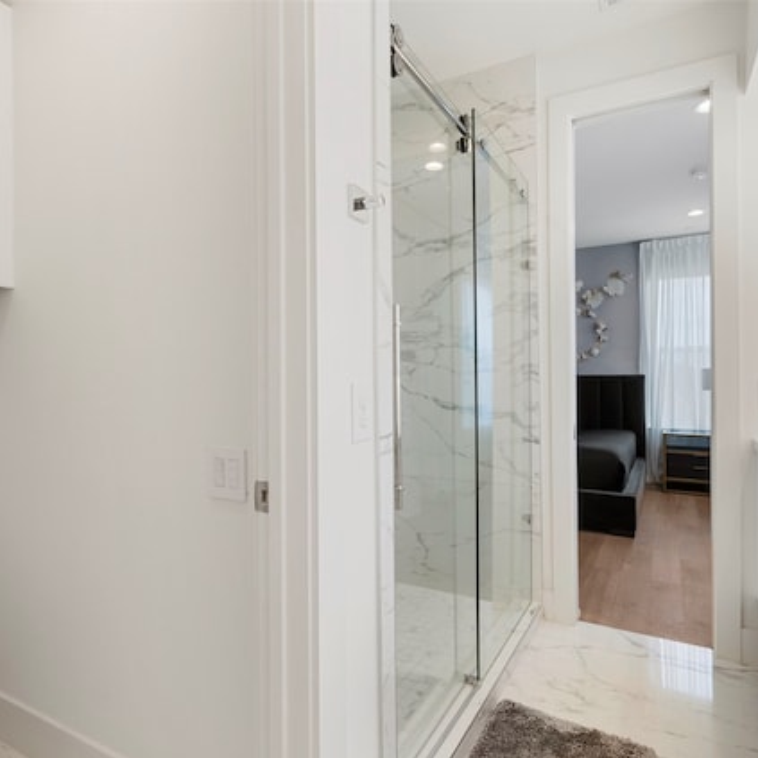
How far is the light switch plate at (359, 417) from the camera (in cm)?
112.5
